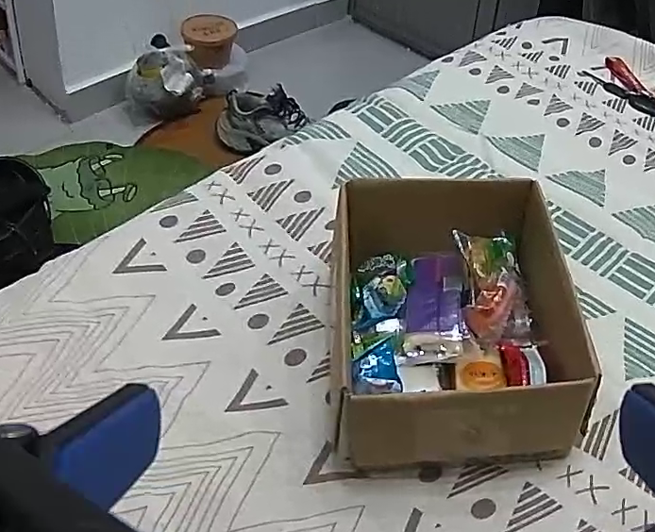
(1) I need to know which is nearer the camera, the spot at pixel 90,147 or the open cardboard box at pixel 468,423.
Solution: The open cardboard box at pixel 468,423.
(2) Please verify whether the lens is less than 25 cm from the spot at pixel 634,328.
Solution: Nope.
